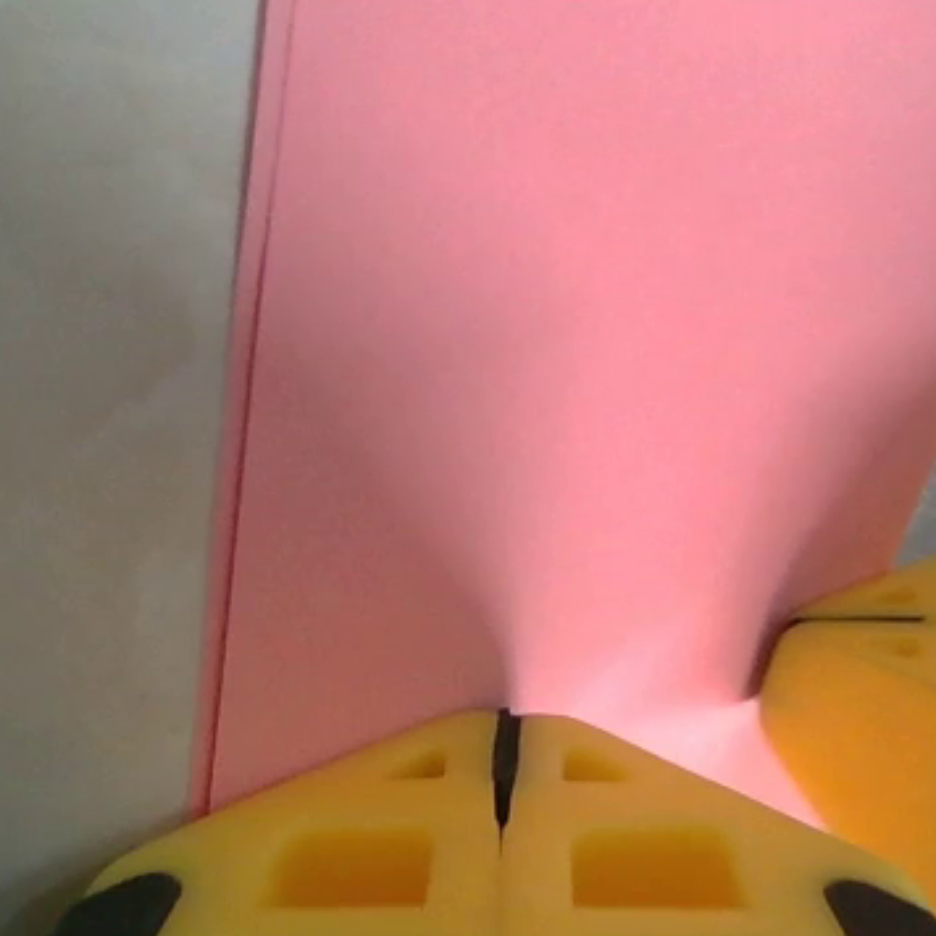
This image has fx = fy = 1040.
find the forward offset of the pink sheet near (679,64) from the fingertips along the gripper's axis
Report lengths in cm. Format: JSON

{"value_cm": 0.8}

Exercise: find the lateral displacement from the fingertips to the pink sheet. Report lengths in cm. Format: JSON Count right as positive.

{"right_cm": 1.3}

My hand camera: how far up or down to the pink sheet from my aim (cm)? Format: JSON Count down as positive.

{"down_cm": -6.0}

